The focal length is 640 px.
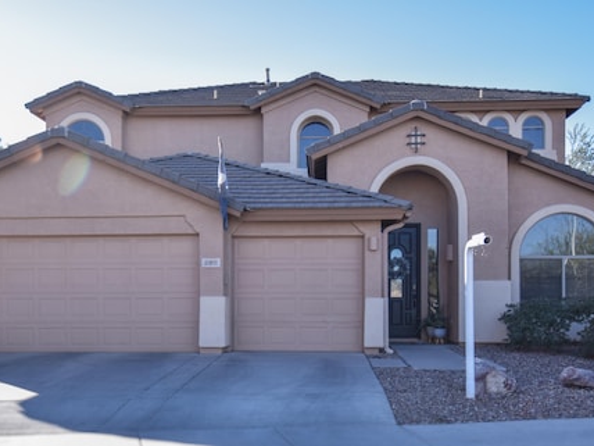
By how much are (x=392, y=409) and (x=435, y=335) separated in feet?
21.7

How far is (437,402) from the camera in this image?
784cm

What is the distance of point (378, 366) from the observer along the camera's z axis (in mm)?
10415

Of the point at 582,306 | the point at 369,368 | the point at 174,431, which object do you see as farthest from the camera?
the point at 582,306

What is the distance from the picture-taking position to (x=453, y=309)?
45.7 ft

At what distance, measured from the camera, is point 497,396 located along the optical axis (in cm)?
806

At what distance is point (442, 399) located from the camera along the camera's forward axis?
800 centimetres

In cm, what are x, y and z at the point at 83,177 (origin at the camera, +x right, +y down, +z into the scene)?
(-393, -85, 1166)

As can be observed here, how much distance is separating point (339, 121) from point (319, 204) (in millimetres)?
5828

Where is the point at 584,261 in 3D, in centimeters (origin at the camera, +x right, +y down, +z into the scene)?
(628, 85, 1403)

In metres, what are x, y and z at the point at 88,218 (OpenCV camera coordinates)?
(-3.85, -0.08, 11.64)

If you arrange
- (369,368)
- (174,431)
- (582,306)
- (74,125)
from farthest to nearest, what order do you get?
(74,125) > (582,306) > (369,368) > (174,431)

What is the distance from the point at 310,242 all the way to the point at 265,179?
1718 millimetres

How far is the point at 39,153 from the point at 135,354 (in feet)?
13.5

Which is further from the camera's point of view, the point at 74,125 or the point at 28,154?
the point at 74,125

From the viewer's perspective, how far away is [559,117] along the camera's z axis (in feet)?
57.3

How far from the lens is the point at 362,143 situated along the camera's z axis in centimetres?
1360

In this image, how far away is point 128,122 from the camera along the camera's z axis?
57.4 ft

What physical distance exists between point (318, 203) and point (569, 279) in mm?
6371

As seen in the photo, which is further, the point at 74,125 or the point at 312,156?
the point at 74,125

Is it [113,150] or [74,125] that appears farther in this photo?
[74,125]

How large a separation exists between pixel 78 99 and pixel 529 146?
11.6m

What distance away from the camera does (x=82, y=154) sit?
460 inches
